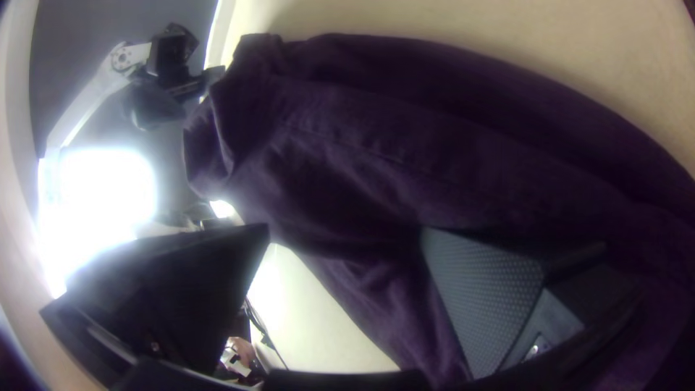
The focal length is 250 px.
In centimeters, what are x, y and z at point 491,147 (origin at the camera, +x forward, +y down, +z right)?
(6.4, -0.5, 4.2)

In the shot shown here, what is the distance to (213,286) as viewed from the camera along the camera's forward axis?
62 millimetres

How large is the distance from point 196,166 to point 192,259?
5.98 inches

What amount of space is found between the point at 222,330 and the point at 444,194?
8.4cm

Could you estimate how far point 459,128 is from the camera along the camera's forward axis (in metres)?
0.071

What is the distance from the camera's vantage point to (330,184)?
107 millimetres

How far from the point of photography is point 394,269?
94 mm

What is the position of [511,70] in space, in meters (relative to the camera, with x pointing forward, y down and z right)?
(0.059, -0.029, 0.049)

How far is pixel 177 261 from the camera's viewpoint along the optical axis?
5.1cm

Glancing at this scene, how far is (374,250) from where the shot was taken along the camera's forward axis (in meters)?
0.099

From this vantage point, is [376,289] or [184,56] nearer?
[376,289]

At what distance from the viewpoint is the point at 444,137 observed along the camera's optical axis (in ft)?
0.238

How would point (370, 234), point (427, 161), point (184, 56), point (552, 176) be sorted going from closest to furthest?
point (552, 176) → point (427, 161) → point (370, 234) → point (184, 56)

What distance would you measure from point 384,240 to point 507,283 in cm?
5.6

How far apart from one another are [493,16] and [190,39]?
0.355m

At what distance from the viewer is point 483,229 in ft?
0.210

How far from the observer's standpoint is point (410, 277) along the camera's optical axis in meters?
0.090

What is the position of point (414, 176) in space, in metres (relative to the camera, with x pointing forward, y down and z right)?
(0.078, 0.003, 0.021)

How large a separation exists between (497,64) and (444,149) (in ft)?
0.107

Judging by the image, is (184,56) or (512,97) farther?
(184,56)

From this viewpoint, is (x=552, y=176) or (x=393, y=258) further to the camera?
(x=393, y=258)

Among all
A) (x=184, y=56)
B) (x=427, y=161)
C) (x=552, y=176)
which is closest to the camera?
(x=552, y=176)

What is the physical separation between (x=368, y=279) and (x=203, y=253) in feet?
0.228
